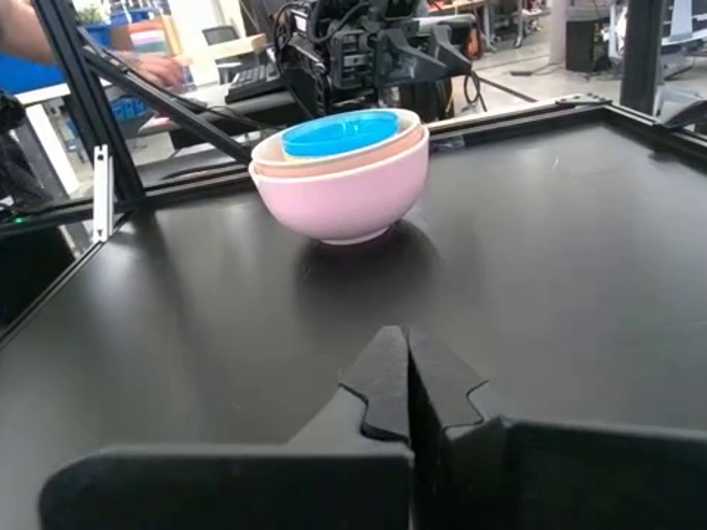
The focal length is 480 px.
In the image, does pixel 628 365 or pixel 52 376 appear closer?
pixel 628 365

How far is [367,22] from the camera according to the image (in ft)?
1.651

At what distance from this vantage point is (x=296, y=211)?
429mm

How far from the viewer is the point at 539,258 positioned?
401 mm

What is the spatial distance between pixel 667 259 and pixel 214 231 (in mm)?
449

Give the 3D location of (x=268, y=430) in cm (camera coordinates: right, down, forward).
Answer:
(-5.1, 10.0, 28.7)

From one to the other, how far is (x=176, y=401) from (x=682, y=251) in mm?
394

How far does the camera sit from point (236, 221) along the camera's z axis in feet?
1.894

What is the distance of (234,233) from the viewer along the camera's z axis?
1.796 ft

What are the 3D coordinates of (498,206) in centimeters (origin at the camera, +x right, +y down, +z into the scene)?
(14.8, -5.9, 49.4)

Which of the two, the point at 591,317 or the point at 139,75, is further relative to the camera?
the point at 139,75

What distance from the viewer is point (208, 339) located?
379mm

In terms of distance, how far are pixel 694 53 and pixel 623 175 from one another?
10.732ft

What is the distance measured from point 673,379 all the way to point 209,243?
44.0 centimetres

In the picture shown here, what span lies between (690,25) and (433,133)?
120.53 inches

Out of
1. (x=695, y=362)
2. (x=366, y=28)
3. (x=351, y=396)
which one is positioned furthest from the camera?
(x=366, y=28)

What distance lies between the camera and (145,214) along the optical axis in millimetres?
662

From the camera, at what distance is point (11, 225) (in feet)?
2.115

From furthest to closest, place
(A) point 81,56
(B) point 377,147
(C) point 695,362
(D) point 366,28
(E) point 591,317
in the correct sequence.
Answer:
(A) point 81,56 → (D) point 366,28 → (B) point 377,147 → (E) point 591,317 → (C) point 695,362

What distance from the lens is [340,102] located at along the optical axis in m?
0.685

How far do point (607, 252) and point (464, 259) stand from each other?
0.368 feet

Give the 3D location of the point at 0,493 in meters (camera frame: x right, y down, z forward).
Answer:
(-0.213, 0.138, 0.278)

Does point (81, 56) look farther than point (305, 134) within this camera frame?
Yes
